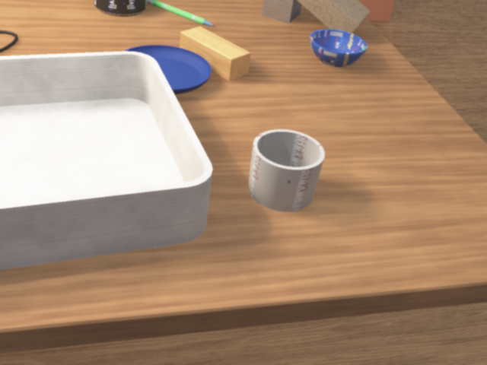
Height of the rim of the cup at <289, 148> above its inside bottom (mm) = 50 mm
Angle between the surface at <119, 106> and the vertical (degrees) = 90°
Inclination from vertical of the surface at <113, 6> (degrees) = 0°
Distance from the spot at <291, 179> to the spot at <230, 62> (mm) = 294 mm
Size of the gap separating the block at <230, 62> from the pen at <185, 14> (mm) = 78 mm
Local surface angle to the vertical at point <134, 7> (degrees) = 0°
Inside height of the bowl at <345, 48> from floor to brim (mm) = 28 mm
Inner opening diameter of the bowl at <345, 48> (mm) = 81 mm
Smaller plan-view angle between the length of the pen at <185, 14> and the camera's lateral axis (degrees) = 34°
